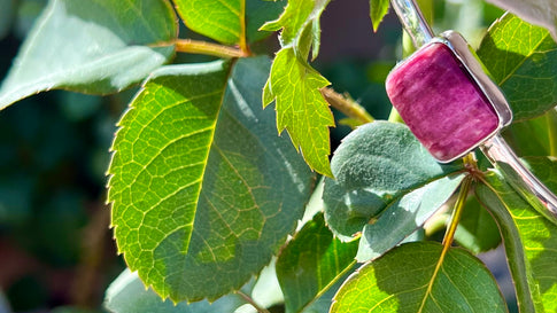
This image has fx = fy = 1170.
camera to the sunlit leaf at column 202, row 180 distance pls
=> 21.8 centimetres.
For this image, determine the depth of pixel column 380, row 169.
=> 21.4 centimetres.
Find the distance between the pink gemstone and the camera.
=> 20.8 centimetres.
What's the camera depth reading for the leaf stem at column 204, row 48?
=> 24.2 centimetres.
Could you estimate how far pixel column 141, row 132 is from the camera?
=> 22.0 centimetres.
checking depth order, pixel column 340, row 181 or pixel column 484, row 224 nearer the camera?
=> Pixel column 340, row 181.
